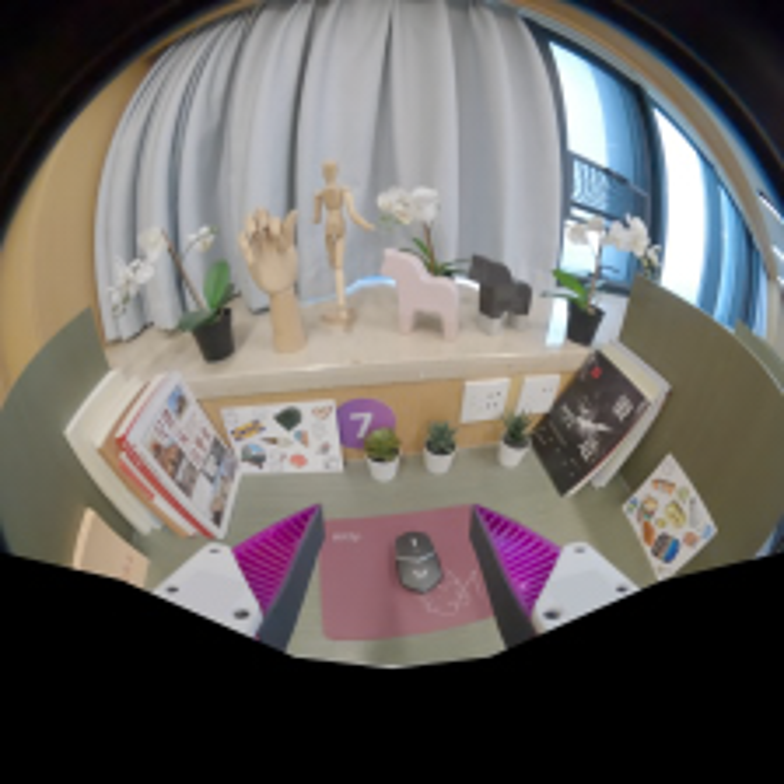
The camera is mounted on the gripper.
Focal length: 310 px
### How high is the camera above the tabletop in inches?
17.8 inches.

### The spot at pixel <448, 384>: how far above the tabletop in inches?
6.4 inches.

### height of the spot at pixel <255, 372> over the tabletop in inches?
8.4 inches.

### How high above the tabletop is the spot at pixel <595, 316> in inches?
11.1 inches.

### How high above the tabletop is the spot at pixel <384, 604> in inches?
0.0 inches.

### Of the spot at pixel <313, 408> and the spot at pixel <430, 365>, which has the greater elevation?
The spot at pixel <430, 365>.

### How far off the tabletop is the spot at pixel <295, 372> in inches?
8.3 inches.

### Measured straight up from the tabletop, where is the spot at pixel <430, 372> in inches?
7.5 inches.

